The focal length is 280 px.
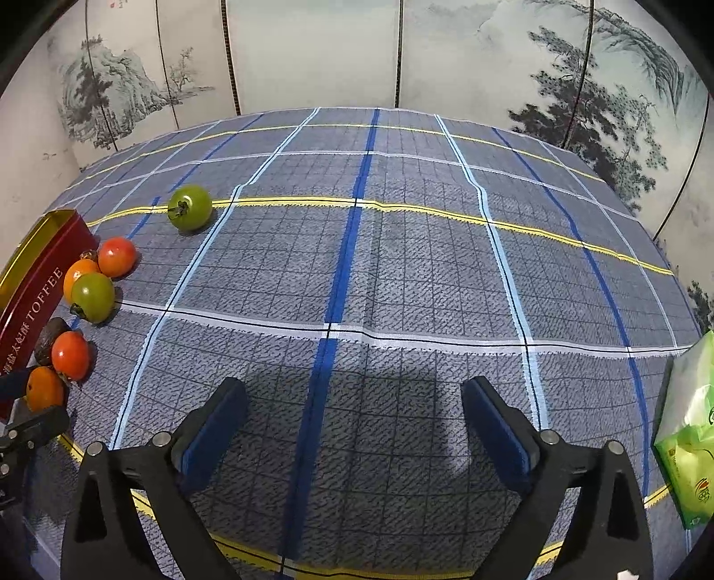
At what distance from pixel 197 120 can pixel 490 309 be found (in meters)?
1.19

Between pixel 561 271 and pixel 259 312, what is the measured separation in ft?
0.67

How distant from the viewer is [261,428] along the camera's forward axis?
10.4 centimetres

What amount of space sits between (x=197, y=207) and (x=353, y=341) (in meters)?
0.15

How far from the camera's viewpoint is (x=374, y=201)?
0.654 ft

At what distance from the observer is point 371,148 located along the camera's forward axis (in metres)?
0.27

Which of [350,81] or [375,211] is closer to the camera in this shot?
[375,211]

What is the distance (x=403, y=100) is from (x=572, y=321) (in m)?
0.76

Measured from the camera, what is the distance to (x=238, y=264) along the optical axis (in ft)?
0.53

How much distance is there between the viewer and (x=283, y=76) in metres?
0.58

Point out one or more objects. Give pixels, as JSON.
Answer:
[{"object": "green packet", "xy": [689, 437]}]

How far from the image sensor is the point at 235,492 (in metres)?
0.09

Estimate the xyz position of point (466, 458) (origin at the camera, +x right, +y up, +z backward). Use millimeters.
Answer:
(46, -65, -94)

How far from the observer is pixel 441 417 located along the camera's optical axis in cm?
10.6

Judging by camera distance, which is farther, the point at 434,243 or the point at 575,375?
the point at 434,243

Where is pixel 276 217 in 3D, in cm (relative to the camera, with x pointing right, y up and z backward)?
(-5.8, 6.2, -19.0)

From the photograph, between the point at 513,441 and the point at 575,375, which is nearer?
the point at 513,441

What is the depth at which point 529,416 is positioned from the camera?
102mm
